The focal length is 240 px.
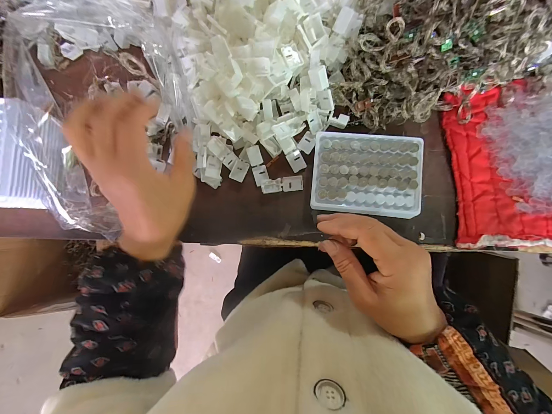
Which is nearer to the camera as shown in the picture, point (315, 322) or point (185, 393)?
point (185, 393)

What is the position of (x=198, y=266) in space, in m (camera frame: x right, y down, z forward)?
(-0.346, 0.265, 1.056)

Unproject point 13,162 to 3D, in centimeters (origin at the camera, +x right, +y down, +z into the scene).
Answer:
(-31.9, -5.4, 28.8)

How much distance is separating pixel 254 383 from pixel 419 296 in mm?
154

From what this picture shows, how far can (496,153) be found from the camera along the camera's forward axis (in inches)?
11.94

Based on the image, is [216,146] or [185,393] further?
[216,146]

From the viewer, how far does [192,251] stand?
1064mm

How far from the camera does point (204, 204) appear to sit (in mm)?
331

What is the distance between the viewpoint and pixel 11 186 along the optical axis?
0.949 feet

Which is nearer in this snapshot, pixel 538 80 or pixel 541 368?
pixel 538 80

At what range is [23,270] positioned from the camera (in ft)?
2.847

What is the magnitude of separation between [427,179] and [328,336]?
236 mm

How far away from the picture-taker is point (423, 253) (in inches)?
7.79

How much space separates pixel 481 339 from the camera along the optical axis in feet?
0.666

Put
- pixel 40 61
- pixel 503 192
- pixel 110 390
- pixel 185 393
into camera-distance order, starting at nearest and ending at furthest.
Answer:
1. pixel 185 393
2. pixel 110 390
3. pixel 503 192
4. pixel 40 61

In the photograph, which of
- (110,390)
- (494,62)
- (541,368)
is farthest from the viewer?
(541,368)

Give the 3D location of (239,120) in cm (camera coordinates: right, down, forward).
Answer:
(-4.8, -11.4, 31.3)

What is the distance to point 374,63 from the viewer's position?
282mm

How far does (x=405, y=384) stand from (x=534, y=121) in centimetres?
34.9

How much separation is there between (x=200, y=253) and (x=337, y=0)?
989 mm

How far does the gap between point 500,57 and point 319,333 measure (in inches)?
13.88

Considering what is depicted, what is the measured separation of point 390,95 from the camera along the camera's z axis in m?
0.302

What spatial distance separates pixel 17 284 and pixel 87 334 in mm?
965
